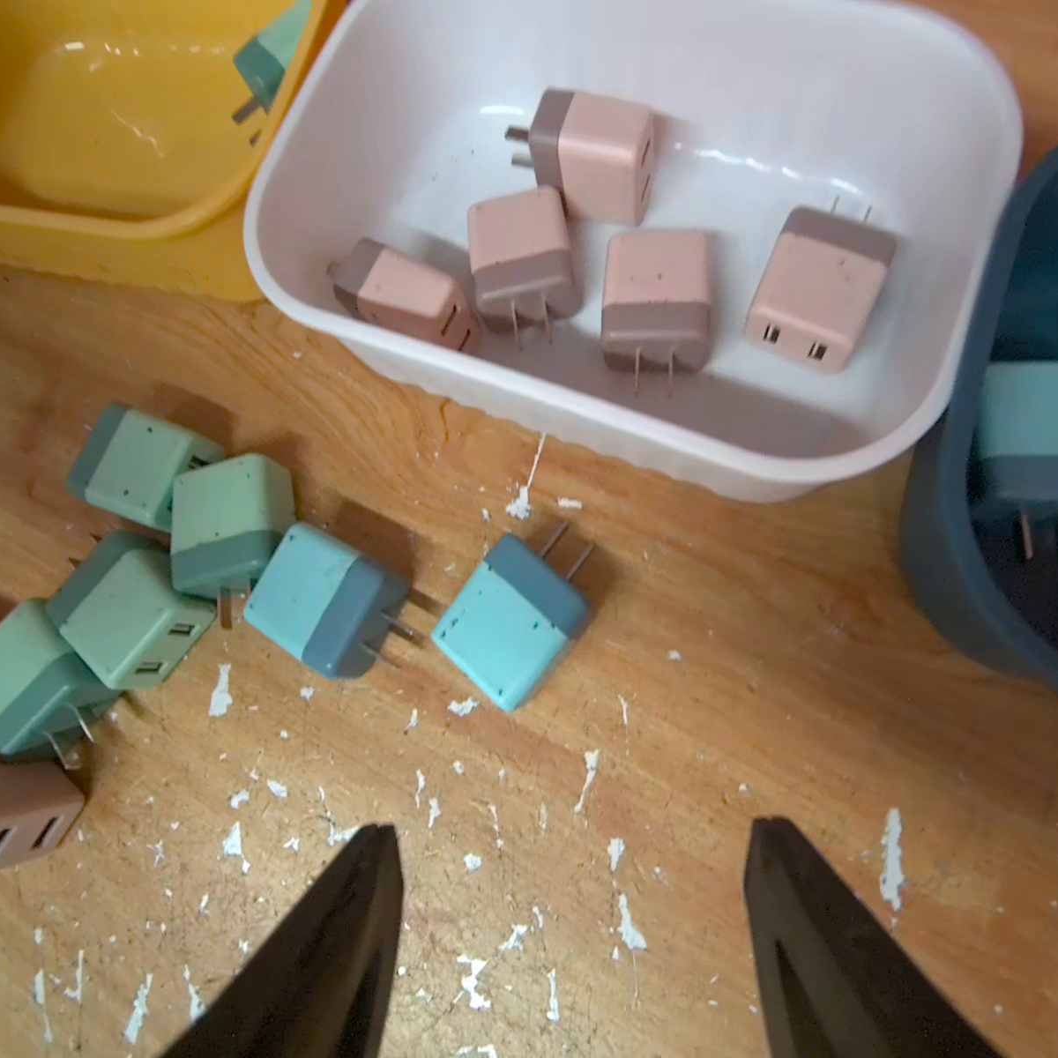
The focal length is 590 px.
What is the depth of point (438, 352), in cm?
18.8
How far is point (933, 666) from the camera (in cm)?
20.7
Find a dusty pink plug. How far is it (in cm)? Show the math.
Location: (823, 280)
Edge pixels: (766, 266), (871, 308)
Size in the image = √((871 - 766)² + (308 - 266)²) = 113 px
Actual size ≈ 4.0 cm
Depth = focal length · actual size / size in the image = 590 · 4.0 / 113 = 20.9 cm
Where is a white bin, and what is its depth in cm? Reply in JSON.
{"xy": [852, 104], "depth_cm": 22.3}
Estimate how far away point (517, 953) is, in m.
0.203
